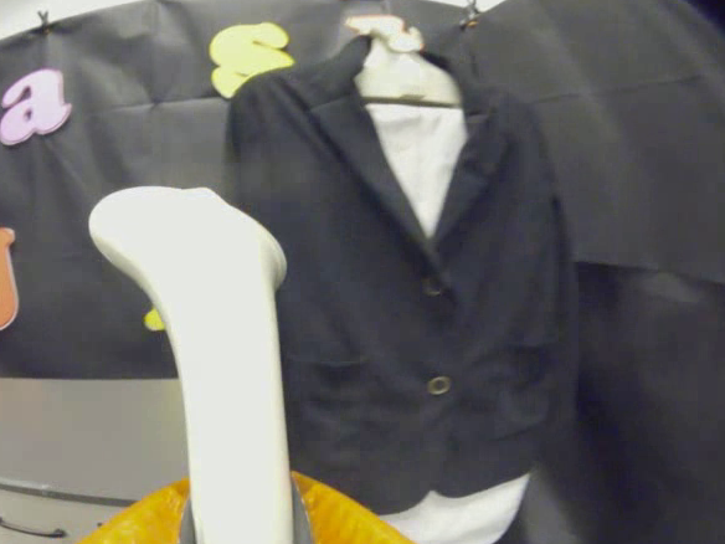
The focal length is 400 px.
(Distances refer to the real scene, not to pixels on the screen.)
the point at (317,425)–the point at (188,52) distance:
93.8 cm
the point at (188,52) depth (from camera):
75.2 cm
depth to the point at (317,425):
41.1 cm
